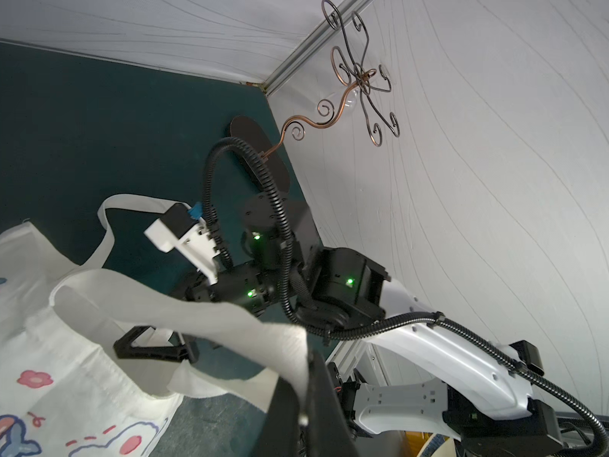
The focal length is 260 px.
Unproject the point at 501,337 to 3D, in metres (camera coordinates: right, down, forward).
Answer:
(0.461, 0.239, 0.610)

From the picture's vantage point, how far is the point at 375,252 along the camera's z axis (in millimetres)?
744

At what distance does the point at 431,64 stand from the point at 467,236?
366mm

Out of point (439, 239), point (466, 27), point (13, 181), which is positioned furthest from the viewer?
point (439, 239)

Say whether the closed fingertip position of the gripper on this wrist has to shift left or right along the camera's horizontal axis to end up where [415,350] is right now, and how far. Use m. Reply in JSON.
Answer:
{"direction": "right", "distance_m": 0.108}

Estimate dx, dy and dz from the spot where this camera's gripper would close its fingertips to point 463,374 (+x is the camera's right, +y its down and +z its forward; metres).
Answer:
(0.156, 0.086, 0.159)

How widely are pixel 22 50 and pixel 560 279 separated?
99.3 cm

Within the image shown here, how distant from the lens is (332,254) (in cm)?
28.0

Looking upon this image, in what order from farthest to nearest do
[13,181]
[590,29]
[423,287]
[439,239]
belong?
[423,287], [439,239], [590,29], [13,181]

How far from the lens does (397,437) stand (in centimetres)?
80.0

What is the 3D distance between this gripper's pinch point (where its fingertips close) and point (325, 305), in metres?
0.163

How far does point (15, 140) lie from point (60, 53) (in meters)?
0.160

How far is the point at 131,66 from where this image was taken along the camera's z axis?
473mm

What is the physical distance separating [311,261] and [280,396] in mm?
184

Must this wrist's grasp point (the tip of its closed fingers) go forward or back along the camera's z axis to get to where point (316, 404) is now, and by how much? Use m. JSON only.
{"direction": "back", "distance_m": 0.027}

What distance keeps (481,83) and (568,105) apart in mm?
142

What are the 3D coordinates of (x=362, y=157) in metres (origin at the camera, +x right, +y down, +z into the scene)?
(0.158, -0.181, 0.693)

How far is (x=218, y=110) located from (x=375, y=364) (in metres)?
0.811

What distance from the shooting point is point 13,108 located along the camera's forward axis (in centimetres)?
33.9

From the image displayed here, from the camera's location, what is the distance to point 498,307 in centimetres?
59.6

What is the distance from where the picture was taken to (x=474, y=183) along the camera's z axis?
558 mm

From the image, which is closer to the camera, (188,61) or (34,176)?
(34,176)

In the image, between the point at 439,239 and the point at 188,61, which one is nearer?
the point at 188,61

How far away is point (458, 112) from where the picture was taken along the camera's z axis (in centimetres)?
54.1

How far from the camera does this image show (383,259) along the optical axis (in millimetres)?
735

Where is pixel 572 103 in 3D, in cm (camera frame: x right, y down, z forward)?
(46.6, -20.3, 44.3)
